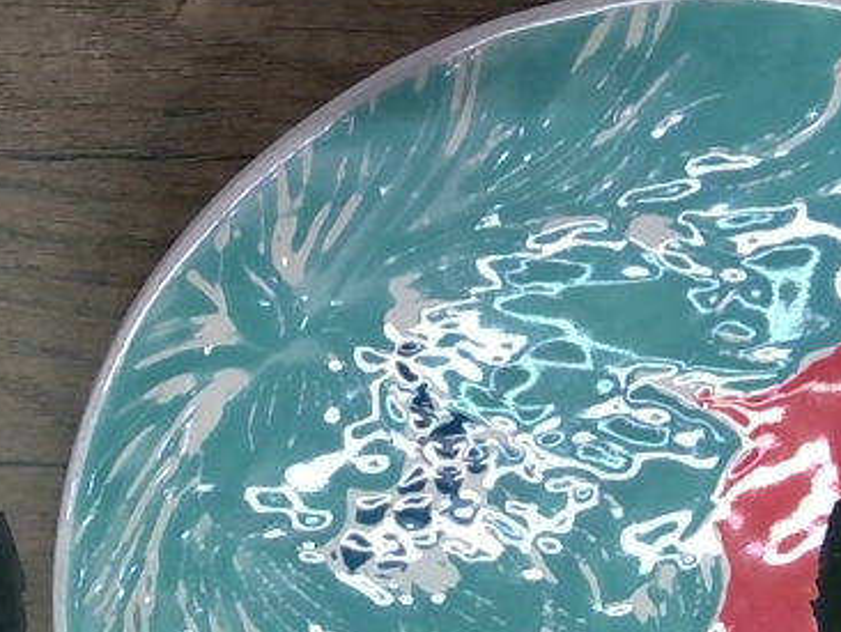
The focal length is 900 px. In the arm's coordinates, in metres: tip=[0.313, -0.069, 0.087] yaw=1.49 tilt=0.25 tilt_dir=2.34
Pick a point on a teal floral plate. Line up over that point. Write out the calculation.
Teal floral plate: at (483, 417)
Spot straight below the gripper: (355, 348)
Gap right in the picture ≈ 0.023 m
Gap up in the picture ≈ -0.017 m
Picture right, in the arm's axes = (cos(yaw), sin(yaw)) = (cos(1.49), sin(1.49)) = (0.081, 0.997)
Picture up, in the arm's axes = (-sin(yaw), cos(yaw)) = (-0.997, 0.081)
Move = gap right · picture right + gap up · picture up = 0.023 · (0.081, 0.997) + (-0.017) · (-0.997, 0.081) = (0.019, 0.022) m
New position = tip + move = (0.313, -0.069) + (0.019, 0.022) = (0.332, -0.047) m
Length of the move = √(0.019² + 0.022²) = 0.029 m
Already lined up (within 0.02 m)? 0.029 ≥ 0.02, so no
